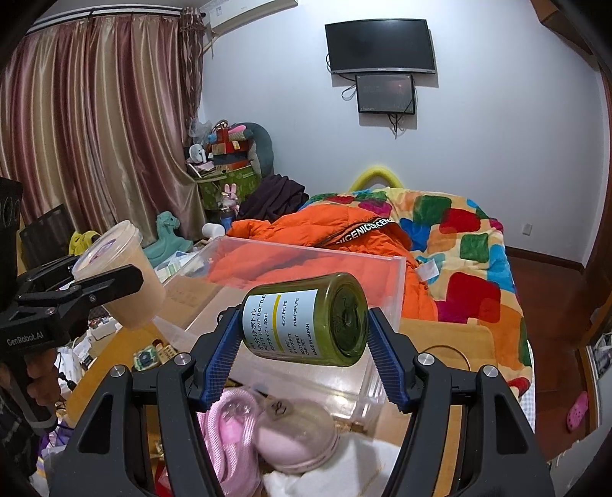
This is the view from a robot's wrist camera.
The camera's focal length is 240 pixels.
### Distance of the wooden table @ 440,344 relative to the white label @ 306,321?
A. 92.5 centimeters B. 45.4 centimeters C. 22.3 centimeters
C.

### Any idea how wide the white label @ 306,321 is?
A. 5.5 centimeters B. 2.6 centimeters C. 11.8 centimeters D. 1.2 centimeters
B.

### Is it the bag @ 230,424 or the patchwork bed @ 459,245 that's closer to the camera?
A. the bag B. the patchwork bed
A.

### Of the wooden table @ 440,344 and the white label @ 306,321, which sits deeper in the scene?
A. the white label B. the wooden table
B.

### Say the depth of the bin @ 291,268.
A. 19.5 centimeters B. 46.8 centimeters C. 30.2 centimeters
C.

